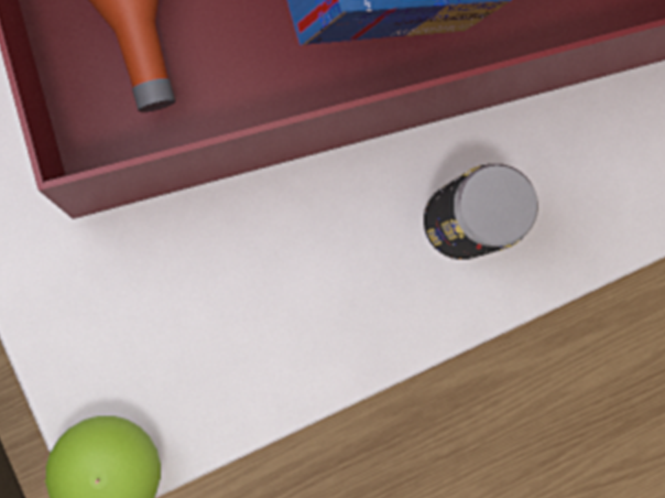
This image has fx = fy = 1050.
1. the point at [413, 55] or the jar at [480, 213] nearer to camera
the jar at [480, 213]
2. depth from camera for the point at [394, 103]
approximately 28.4 in
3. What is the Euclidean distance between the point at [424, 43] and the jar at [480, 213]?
approximately 7.7 in
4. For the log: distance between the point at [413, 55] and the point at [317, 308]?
approximately 8.8 in
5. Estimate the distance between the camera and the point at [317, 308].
approximately 33.3 in
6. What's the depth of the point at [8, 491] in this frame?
approximately 57.6 in
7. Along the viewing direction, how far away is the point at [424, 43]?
approximately 34.3 in
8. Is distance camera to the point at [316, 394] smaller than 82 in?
yes
